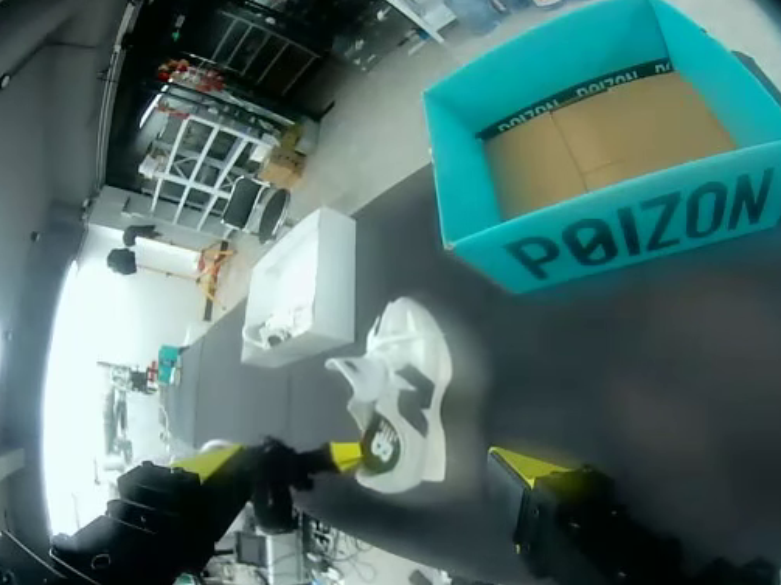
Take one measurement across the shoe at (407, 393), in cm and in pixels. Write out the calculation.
Physical size ≈ 14.5 cm
Opposite edges: (347, 409), (449, 382)
Size in pixels = √((449 − 347)² + (409 − 382)²) = 106 px
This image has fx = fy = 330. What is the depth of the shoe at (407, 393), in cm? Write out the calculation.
Distance from the camera = focal length × physical size ÷ size in pixels = 330 × 14.5 ÷ 106 = 45.1 cm
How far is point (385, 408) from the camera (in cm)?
40.2
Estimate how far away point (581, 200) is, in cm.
20.4
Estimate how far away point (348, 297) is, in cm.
66.0
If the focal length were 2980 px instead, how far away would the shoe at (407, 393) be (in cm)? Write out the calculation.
Distance from the camera = focal length × physical size ÷ size in pixels = 2980 × 14.5 ÷ 106 = 407.6 cm
